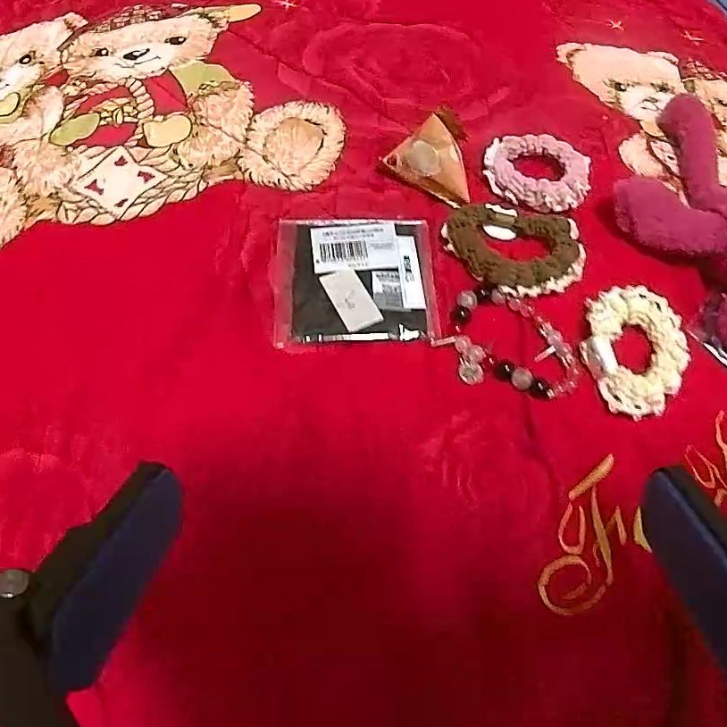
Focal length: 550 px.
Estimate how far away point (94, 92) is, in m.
0.347
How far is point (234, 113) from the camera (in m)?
0.357
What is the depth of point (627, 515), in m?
0.245
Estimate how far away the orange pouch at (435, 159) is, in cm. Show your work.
True size ≈ 5.3 cm
Opposite edges: (412, 134), (469, 198)
Apparent size = √((469 - 412)² + (198 - 134)²) = 86 px
Distance = focal length × true size / apparent size = 550 × 5.3 / 86 = 33.9 cm
